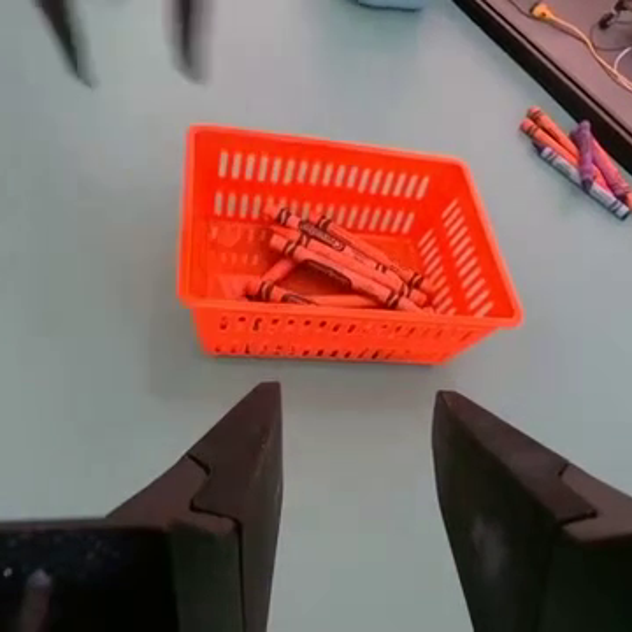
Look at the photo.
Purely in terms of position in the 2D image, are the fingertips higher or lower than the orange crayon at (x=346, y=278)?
lower
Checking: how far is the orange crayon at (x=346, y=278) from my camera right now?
29.5 cm
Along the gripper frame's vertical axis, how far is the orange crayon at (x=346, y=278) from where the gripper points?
2.9 cm down
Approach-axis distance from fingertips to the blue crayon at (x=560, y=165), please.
34.2 cm
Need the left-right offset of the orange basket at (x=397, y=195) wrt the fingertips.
3.9 cm right
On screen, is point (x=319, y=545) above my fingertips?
no
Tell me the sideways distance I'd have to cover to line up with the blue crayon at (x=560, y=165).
17.7 cm right
